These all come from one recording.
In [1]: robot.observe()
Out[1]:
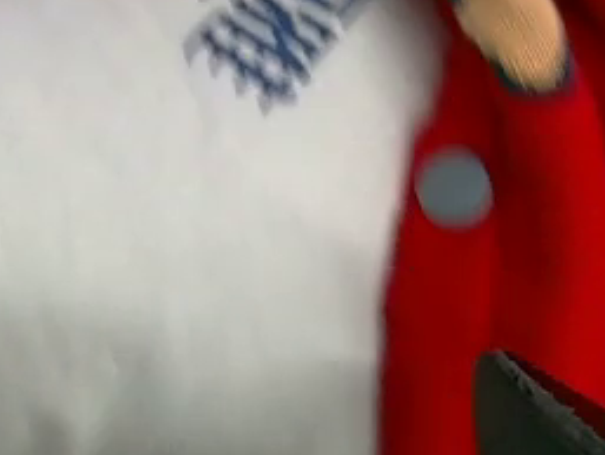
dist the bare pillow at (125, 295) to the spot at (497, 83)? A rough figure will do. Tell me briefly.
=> Around 8 cm, point to point.
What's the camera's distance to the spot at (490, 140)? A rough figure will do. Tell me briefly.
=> It's roughly 17 cm from the lens.
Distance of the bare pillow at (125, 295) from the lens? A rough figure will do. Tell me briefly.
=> About 18 cm from the camera.
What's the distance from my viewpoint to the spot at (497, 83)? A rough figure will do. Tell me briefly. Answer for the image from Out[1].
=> It's roughly 17 cm from the lens.
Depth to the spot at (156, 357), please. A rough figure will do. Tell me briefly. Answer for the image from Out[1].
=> 18 cm, roughly.
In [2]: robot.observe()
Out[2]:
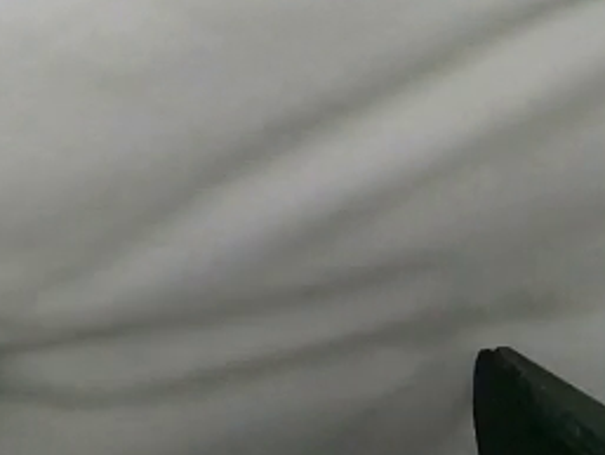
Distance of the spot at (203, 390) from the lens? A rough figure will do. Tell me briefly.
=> About 16 cm from the camera.
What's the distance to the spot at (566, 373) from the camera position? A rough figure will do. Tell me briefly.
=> About 17 cm.
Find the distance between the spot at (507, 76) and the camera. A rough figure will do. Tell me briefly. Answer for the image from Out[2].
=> Close to 15 cm.
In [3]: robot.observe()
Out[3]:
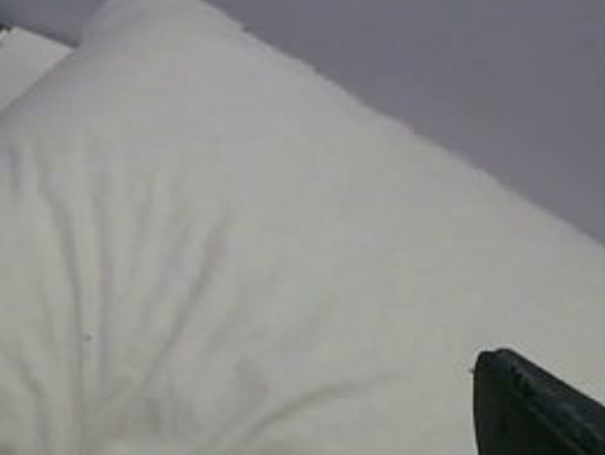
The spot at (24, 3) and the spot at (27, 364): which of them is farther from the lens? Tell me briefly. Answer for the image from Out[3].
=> My answer is the spot at (24, 3).
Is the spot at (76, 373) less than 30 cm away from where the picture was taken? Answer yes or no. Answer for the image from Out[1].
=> Yes.
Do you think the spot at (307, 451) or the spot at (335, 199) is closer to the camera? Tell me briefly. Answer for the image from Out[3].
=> The spot at (307, 451) is nearer the lens.
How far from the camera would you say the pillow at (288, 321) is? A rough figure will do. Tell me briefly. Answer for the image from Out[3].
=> Around 45 cm.
